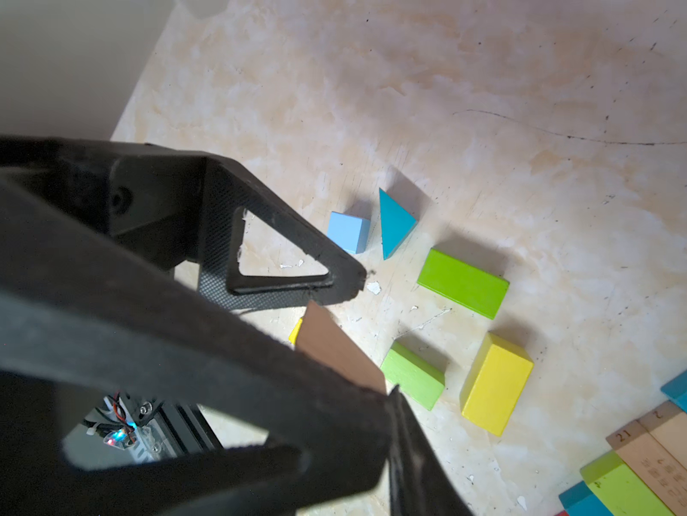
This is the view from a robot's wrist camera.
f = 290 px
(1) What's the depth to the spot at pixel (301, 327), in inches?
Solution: 3.5 in
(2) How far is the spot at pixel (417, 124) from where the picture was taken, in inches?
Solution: 10.1 in
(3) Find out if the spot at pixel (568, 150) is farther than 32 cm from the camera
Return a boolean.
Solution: false
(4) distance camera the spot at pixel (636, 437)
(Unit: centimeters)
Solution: 20.6 cm
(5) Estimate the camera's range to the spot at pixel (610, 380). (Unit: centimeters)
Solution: 21.9 cm
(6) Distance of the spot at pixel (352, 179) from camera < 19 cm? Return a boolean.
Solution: false
